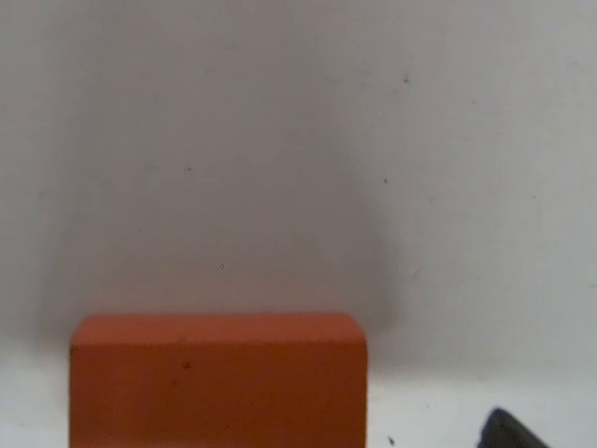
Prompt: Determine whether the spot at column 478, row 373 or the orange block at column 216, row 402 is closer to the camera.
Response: The orange block at column 216, row 402

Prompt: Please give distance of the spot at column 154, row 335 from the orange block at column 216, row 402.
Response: Roughly 1.8 cm

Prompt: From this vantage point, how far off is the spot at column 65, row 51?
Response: Roughly 10.2 cm

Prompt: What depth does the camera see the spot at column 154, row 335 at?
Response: Roughly 10.4 cm

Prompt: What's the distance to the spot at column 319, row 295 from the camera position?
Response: Roughly 12.1 cm

